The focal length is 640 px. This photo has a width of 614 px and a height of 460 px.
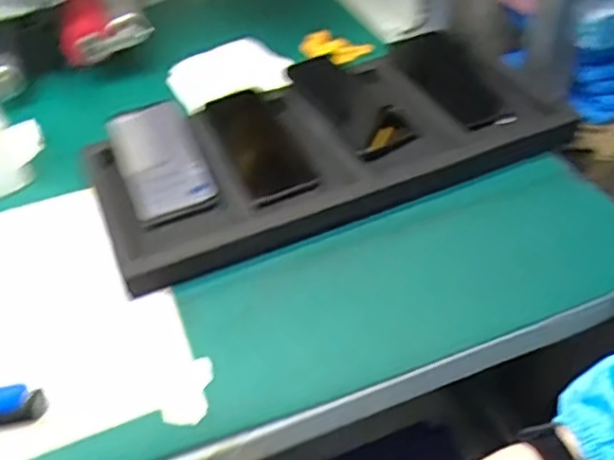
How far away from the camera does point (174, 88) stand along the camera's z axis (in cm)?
83.5

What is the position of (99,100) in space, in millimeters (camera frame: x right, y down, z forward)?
(-272, -170, 834)

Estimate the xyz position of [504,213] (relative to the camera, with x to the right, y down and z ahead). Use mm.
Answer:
(185, -16, 595)

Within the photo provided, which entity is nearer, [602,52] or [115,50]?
[602,52]

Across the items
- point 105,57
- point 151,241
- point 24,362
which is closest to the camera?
point 24,362

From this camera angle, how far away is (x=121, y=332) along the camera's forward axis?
0.55 meters

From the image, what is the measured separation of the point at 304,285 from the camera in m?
0.60

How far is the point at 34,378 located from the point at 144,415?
11.5cm

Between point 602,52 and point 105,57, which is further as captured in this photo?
point 105,57

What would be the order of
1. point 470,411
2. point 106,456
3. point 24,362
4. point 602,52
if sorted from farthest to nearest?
point 470,411, point 602,52, point 24,362, point 106,456

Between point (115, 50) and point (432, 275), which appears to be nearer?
point (432, 275)

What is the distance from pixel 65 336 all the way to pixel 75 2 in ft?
1.52

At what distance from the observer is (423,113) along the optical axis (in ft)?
2.35

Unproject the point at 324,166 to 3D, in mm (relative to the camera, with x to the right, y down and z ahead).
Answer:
(18, -64, 637)

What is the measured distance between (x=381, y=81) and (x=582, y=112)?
259 millimetres

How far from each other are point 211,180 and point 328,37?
1.156 feet

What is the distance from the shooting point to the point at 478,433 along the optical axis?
1170mm

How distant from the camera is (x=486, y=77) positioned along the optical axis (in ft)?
2.47

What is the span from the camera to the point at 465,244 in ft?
2.02

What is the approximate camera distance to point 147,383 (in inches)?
19.96

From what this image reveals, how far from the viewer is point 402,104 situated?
73.2 centimetres

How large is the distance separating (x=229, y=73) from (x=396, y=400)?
1.600 ft

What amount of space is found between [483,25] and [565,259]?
0.45m
